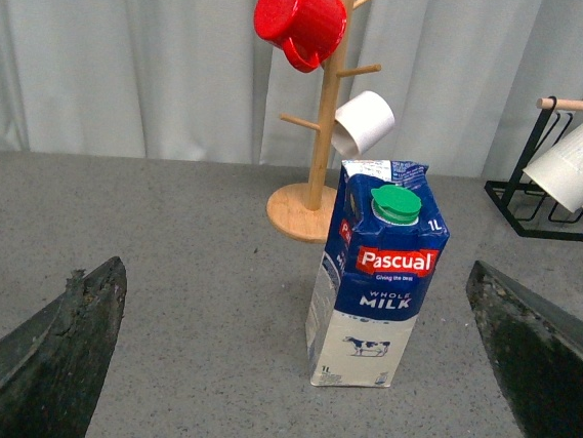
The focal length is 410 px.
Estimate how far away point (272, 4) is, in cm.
40.7
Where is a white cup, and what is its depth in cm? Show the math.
Pixel: (364, 119)
Edges: (333, 145), (385, 101)
Apparent size = √((385 - 333)² + (145 - 101)²) = 68 px
Physical size ≈ 8.7 cm
Depth = focal length · physical size / apparent size = 410 · 8.7 / 68 = 52.5 cm
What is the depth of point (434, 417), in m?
0.355
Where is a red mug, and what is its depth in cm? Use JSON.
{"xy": [298, 17], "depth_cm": 38.6}
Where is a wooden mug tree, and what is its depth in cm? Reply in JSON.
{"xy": [300, 207], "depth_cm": 58.7}
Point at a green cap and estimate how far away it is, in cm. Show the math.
Pixel: (398, 206)
Edges: (373, 204), (420, 204)
Apparent size = 420 - 373 = 47 px
Physical size ≈ 3.2 cm
Depth = focal length · physical size / apparent size = 410 · 3.2 / 47 = 27.9 cm
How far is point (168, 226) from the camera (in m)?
0.556
